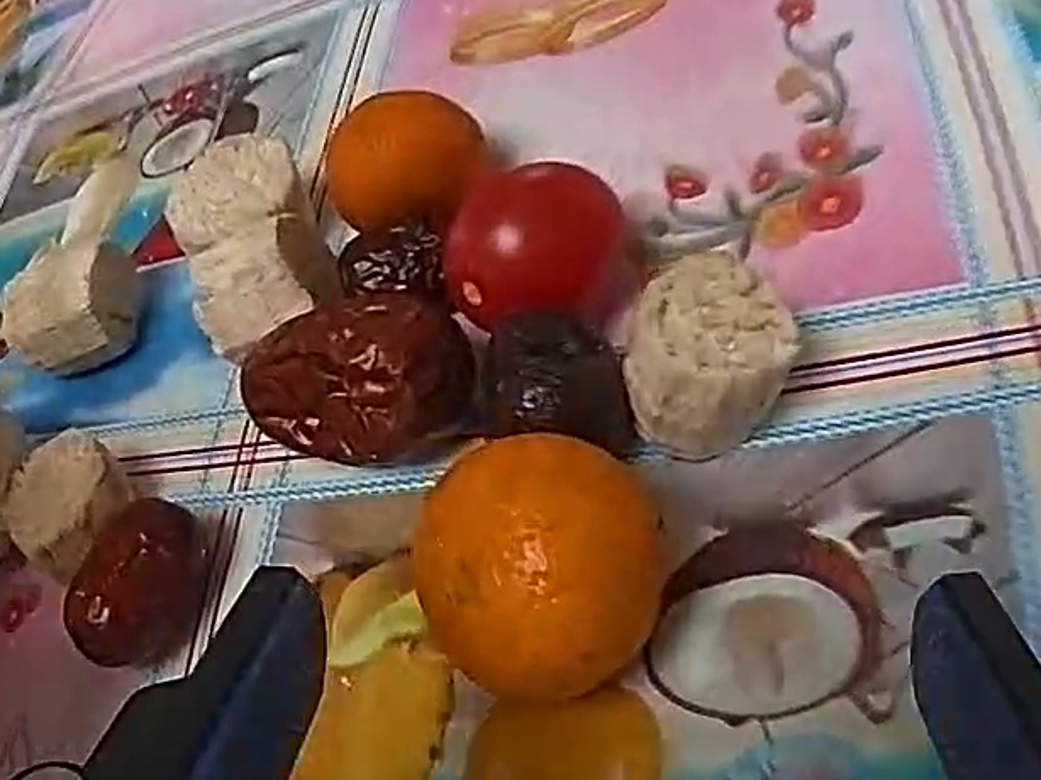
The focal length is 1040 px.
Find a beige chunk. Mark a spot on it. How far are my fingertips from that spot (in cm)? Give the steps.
Where the fingertips would meet: pixel (621, 595), depth ~ 12.9 cm
Beige chunk: pixel (709, 351), depth ~ 14.5 cm
Ahead = object depth - fingertip depth = 14.5 - 12.9 = 1.6 cm
Right of the fingertips ~ 1.2 cm
Down from the fingertips ~ -3.0 cm
Total distance = sqrt(ahead**2 + right**2 + down**2) = sqrt(1.6**2 + 1.2**2 + (-3.0)**2) = 3.6 cm
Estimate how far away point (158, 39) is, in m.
0.32
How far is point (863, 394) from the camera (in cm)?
15.7
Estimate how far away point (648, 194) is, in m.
0.20
